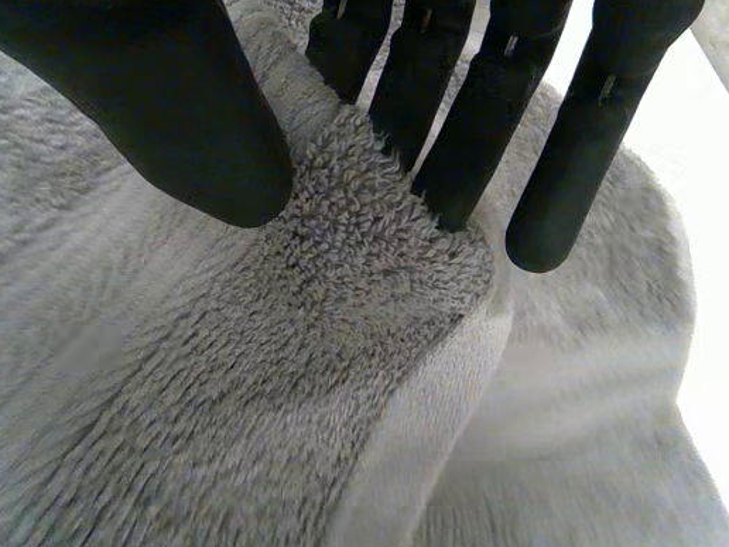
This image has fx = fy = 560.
the point at <708, 19> depth ... 48.7 cm
the point at <721, 395> depth ... 27.8 cm
the point at <700, 147> depth ... 38.7 cm
the point at <712, 72> depth ... 47.8 cm
the point at <724, 6> depth ... 47.7 cm
the point at <712, 205> depth ... 36.0 cm
